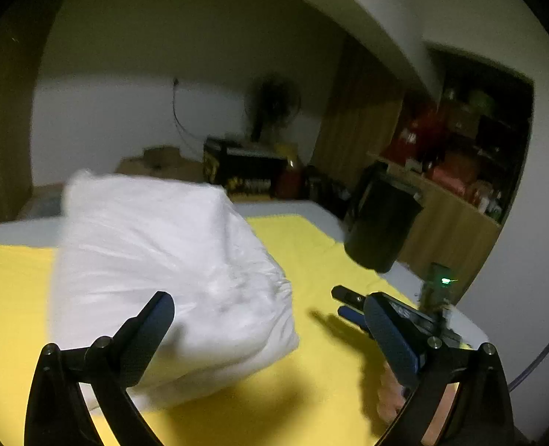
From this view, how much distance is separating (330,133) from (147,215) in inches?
84.41

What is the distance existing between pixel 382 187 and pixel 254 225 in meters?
0.35

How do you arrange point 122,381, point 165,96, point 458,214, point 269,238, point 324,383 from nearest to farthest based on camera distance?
point 122,381
point 324,383
point 269,238
point 458,214
point 165,96

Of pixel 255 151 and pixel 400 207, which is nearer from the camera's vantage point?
pixel 400 207

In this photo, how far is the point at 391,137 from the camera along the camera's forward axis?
1.57 m

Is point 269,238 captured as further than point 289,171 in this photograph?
No

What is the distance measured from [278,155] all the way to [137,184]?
1.47 m

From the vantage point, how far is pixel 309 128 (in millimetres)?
2181

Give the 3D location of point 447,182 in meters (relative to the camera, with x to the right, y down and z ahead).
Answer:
(1.157, -0.277, 1.175)

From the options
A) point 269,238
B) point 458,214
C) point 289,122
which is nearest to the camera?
point 269,238

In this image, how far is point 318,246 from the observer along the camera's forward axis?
1.783ft

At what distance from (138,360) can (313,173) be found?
201.5cm

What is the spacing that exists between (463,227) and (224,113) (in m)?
1.95

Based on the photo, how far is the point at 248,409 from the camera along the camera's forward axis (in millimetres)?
196

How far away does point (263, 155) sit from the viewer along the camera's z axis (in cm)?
157.1

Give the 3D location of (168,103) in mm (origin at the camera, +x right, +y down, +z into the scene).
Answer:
(-772, -886, 1369)

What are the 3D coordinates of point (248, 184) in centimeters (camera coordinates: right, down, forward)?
(-19.2, -28.4, 163.8)

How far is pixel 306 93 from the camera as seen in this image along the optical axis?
6.397 feet

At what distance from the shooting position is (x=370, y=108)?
168.0cm

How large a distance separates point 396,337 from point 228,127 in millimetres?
1931

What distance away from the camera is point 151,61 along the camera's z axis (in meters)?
1.11

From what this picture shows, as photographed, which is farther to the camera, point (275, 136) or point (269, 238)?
point (275, 136)

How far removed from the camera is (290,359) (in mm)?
271
